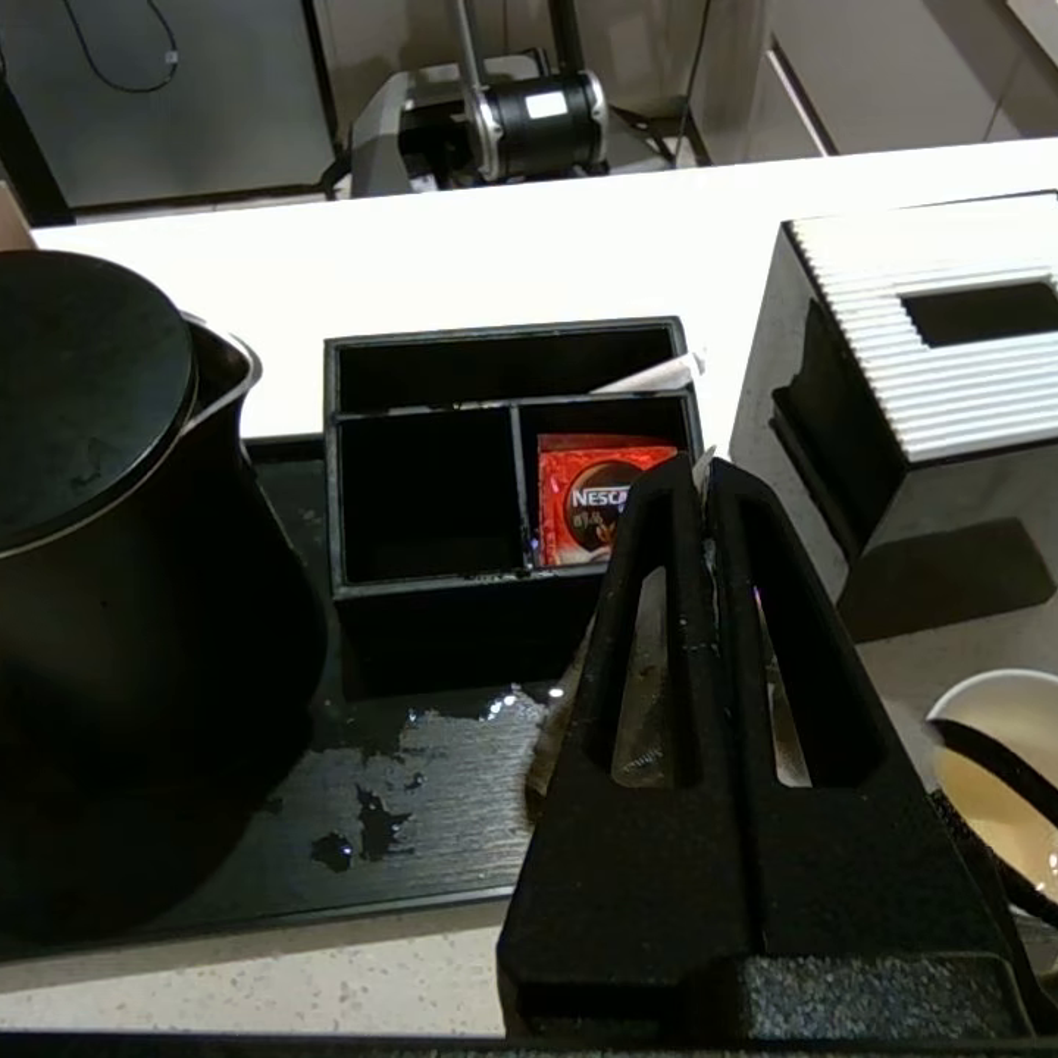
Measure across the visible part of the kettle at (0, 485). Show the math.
Physical span ≈ 15.2 cm
Edge pixels: (0, 253), (0, 707)
Apparent span = 707 − 253 = 454 px
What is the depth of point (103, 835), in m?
0.384
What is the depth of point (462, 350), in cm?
43.6
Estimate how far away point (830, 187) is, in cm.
64.6
